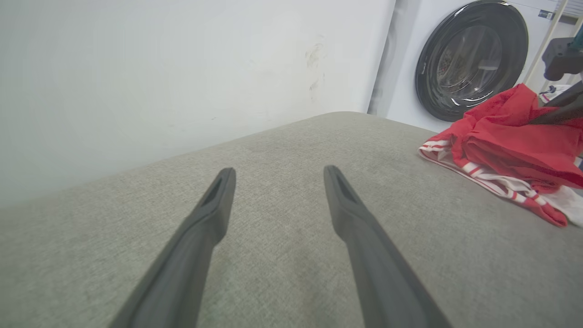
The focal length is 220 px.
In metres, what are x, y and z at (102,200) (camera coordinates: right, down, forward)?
(-0.177, 0.043, 0.203)

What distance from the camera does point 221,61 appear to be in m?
0.466

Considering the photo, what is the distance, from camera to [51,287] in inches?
4.84

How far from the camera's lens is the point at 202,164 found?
0.275 m

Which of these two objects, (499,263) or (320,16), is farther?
(320,16)

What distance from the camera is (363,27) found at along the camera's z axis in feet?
2.660

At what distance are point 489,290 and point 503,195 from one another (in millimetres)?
157

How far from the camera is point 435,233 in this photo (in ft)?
0.609

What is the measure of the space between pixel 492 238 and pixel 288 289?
0.186 m

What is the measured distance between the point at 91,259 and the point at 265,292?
0.120 metres

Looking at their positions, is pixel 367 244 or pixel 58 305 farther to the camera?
pixel 58 305

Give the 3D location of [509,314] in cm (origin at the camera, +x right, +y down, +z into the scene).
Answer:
(13.7, 10.1, 12.9)

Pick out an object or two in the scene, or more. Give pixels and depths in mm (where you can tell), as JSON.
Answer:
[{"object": "garment", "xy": [505, 140]}, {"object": "washing machine door", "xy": [471, 59]}, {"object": "pale wall", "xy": [182, 69], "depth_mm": 413}]

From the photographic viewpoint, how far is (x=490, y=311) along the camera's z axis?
0.428 ft

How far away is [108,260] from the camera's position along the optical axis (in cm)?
14.3

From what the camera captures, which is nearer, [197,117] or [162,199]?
[162,199]

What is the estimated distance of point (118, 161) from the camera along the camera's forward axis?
0.383 metres

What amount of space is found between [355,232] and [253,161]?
0.734 feet
